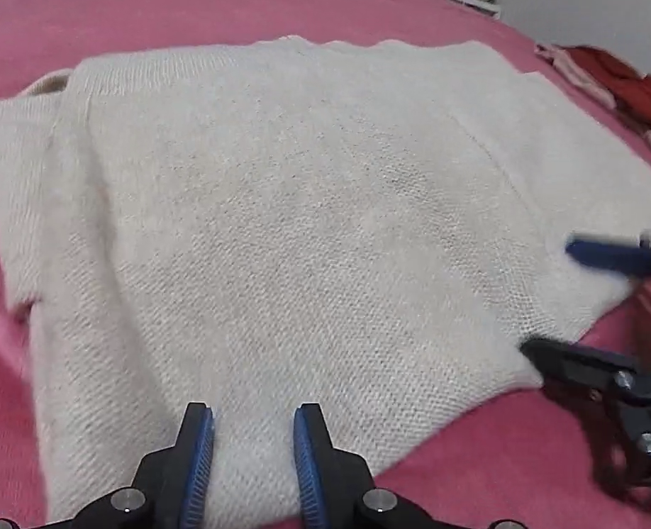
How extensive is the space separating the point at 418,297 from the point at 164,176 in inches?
4.05

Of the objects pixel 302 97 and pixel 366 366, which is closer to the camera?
pixel 366 366

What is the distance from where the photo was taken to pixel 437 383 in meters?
0.126

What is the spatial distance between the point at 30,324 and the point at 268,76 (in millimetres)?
171

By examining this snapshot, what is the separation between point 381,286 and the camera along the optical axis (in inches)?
5.71

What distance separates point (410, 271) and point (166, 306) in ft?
0.273

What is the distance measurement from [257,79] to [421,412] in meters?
0.179

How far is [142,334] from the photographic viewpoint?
0.377 ft

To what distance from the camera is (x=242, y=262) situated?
0.455ft

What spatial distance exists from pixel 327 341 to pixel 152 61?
0.607ft

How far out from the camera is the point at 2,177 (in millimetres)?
150

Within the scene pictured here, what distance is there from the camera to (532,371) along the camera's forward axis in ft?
0.469

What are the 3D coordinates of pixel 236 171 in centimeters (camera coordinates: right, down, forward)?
(-3.3, -3.6, 16.3)

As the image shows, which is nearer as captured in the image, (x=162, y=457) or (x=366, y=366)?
(x=162, y=457)

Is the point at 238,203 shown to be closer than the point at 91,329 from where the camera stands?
No

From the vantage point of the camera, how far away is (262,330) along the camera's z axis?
0.126 m

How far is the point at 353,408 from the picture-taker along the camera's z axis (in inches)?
4.56

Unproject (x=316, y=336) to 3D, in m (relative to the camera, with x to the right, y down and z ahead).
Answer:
(-0.002, 0.021, 0.128)

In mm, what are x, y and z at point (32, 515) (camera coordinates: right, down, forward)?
(-74, 65, 80)

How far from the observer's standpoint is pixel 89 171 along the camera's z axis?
148 millimetres

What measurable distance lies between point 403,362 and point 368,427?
24 mm

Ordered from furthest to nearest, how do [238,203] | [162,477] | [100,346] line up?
[238,203]
[100,346]
[162,477]

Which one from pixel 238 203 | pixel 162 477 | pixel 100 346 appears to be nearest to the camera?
pixel 162 477
